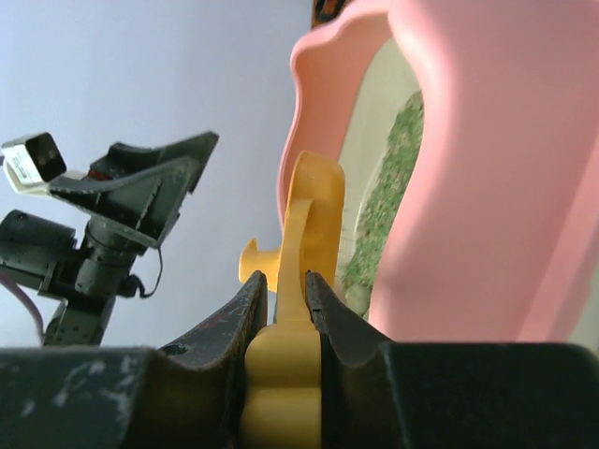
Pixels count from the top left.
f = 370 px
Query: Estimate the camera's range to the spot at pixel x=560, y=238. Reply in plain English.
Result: Roughly 147 mm.
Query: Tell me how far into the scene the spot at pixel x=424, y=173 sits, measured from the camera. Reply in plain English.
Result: I'd say 143 mm.
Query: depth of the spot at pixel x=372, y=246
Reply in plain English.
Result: I'd estimate 393 mm.
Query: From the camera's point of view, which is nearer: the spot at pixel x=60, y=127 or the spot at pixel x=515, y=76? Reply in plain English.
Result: The spot at pixel x=515, y=76, by the look of it.
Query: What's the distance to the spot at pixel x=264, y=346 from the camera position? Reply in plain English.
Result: It's roughly 77 mm from the lens.
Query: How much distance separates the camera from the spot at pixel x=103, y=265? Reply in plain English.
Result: Its depth is about 377 mm.
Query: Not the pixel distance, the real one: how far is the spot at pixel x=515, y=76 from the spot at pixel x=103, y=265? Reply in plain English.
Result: 385 mm
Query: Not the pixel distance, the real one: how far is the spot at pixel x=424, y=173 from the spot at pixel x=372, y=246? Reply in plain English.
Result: Close to 255 mm.
